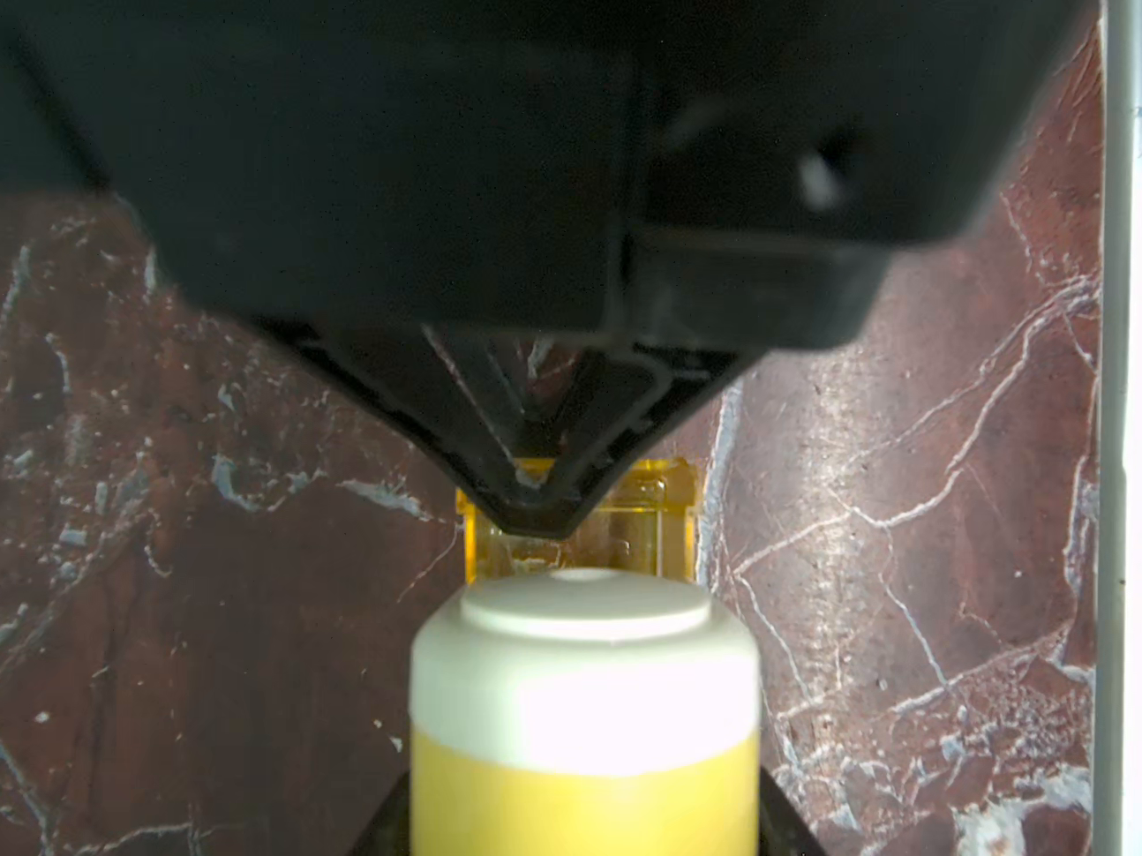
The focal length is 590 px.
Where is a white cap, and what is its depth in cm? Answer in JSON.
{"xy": [591, 672], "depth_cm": 6.4}
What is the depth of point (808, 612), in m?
0.146
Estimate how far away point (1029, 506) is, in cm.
14.4
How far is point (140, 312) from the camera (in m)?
0.156
